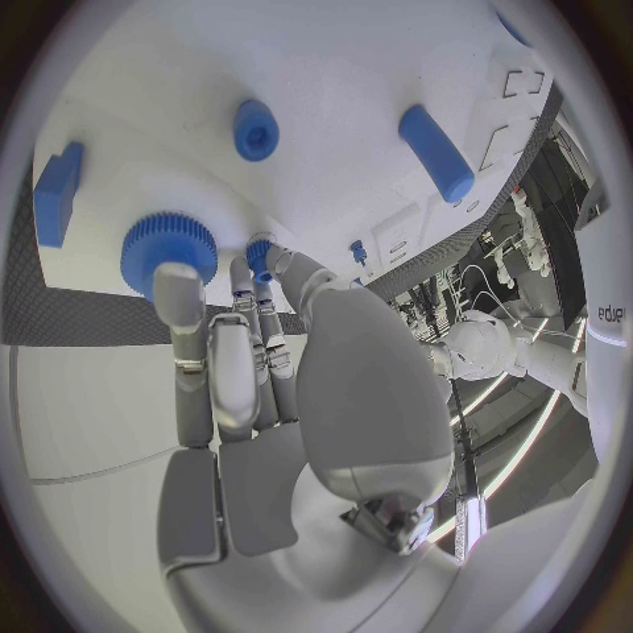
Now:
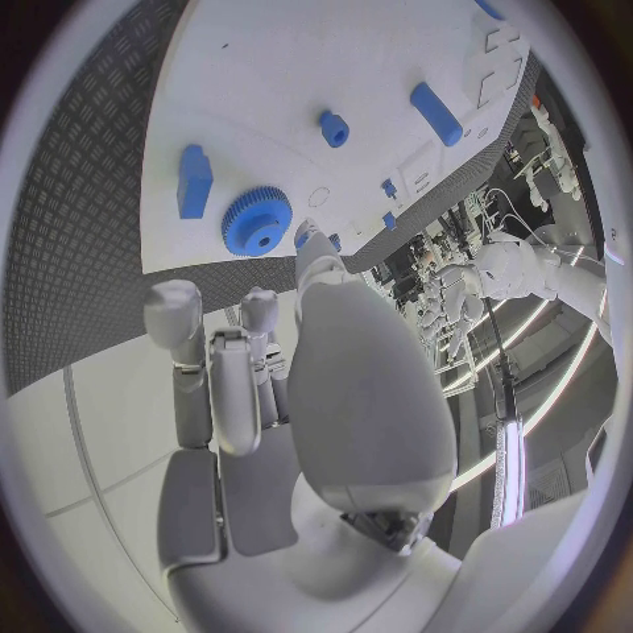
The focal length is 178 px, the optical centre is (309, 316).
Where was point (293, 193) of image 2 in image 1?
[220, 232]
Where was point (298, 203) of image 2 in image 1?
[229, 247]
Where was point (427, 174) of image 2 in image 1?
[405, 244]
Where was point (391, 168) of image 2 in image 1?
[363, 227]
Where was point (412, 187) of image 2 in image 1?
[386, 256]
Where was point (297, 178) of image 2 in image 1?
[225, 213]
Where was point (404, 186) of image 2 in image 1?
[377, 253]
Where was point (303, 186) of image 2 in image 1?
[237, 226]
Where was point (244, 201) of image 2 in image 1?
[144, 230]
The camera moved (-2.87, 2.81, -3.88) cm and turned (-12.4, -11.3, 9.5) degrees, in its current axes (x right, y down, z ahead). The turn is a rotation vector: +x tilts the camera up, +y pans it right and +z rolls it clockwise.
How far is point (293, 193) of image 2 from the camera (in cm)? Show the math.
In image 1: (220, 232)
Lens distortion: too large to triangulate
Depth ≈ 13.5 cm
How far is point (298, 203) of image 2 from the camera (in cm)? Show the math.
In image 1: (229, 247)
Lens distortion: too large to triangulate
Depth ≈ 15.2 cm
